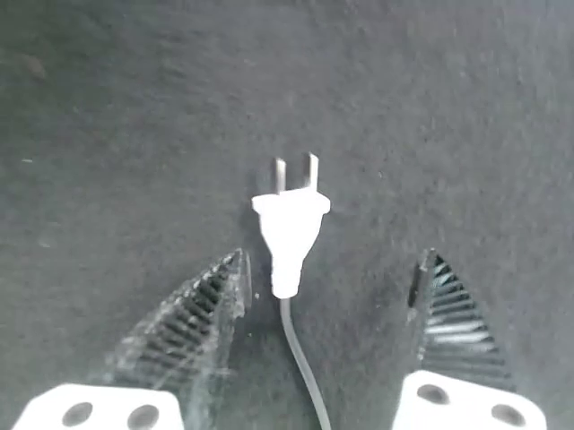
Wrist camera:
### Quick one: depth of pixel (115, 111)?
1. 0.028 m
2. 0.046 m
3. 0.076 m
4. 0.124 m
4

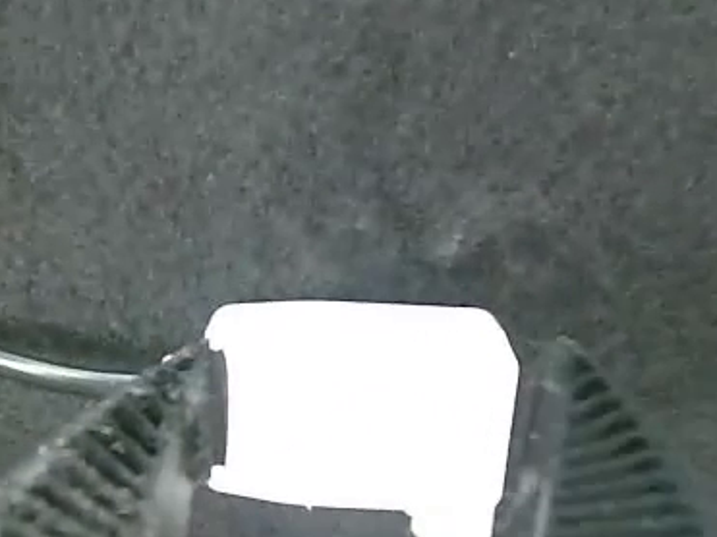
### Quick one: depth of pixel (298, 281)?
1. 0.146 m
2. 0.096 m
1

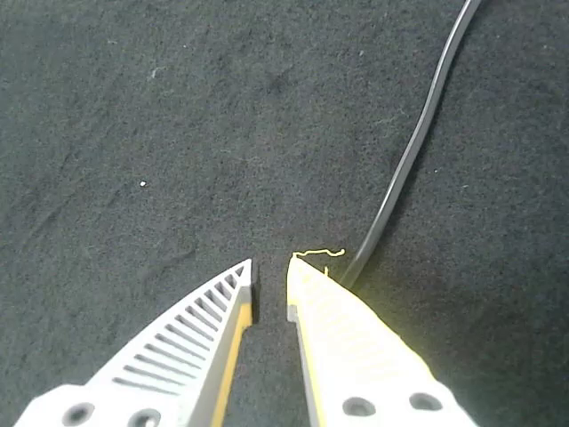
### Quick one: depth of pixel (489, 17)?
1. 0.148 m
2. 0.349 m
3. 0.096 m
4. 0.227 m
1

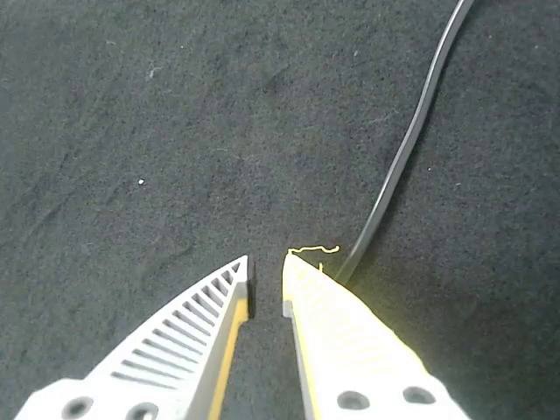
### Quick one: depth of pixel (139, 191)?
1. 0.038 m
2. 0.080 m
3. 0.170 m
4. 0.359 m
3

